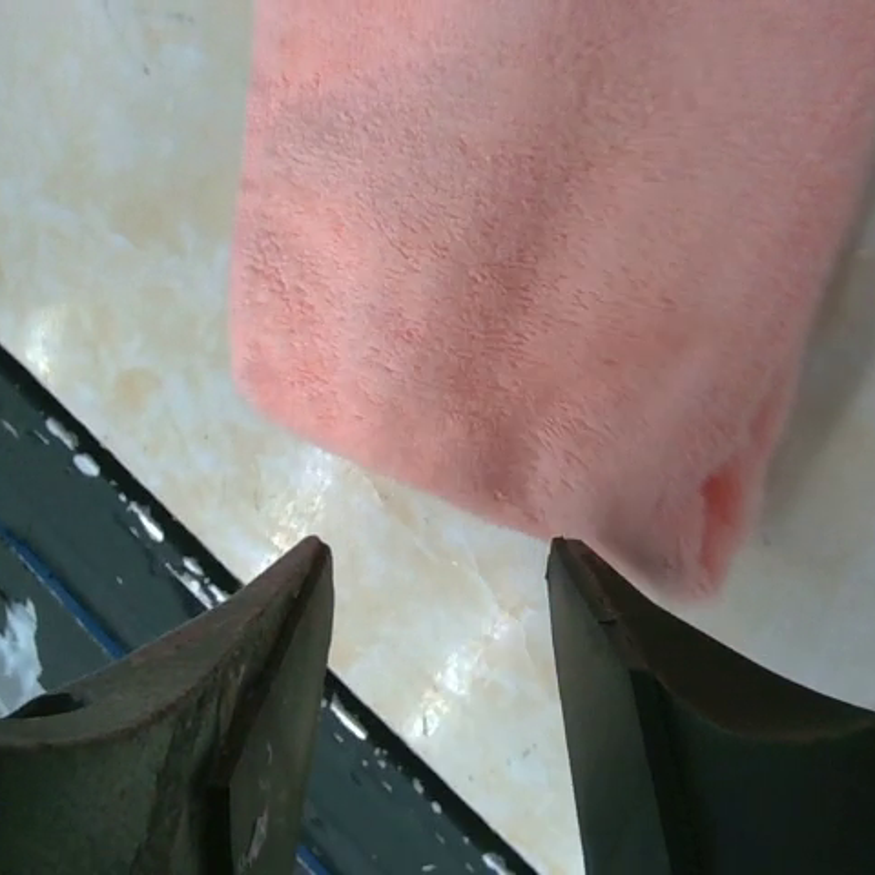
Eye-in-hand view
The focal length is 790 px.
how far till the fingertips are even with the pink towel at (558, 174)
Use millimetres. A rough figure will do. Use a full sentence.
Along the gripper's pointing direction, the pink towel lies ahead of the fingertips by 40 millimetres.
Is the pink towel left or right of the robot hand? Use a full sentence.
To line up with the pink towel, the gripper must shift right.
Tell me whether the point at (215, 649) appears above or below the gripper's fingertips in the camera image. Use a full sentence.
The point at (215, 649) appears below the gripper's fingertips in the camera image.
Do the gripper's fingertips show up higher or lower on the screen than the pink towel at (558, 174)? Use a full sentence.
The gripper's fingertips are lower in the image.
